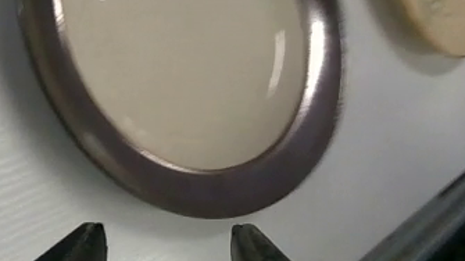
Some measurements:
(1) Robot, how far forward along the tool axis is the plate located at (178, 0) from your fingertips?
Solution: 19.5 centimeters
